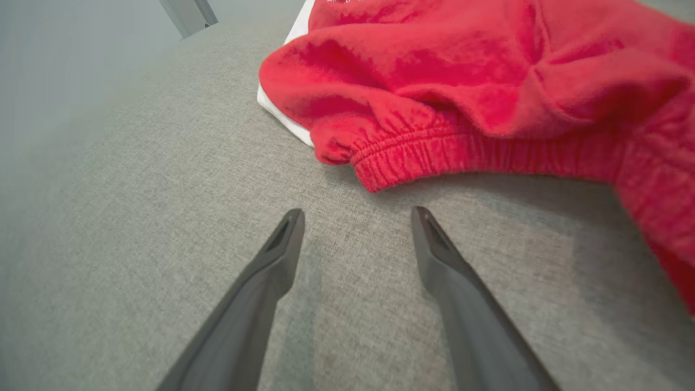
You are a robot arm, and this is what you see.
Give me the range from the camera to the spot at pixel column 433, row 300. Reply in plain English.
Relative to the camera, the spot at pixel column 433, row 300 sits at a depth of 3.6 in.

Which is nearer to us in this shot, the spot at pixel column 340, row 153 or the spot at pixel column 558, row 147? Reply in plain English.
When the spot at pixel column 340, row 153 and the spot at pixel column 558, row 147 are compared by distance to the camera, the closer is the spot at pixel column 558, row 147.

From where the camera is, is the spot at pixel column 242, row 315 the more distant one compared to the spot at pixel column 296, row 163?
no

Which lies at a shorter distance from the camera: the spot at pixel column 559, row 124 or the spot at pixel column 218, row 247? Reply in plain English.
Of the spot at pixel column 559, row 124 and the spot at pixel column 218, row 247, nearest the camera position is the spot at pixel column 559, row 124.

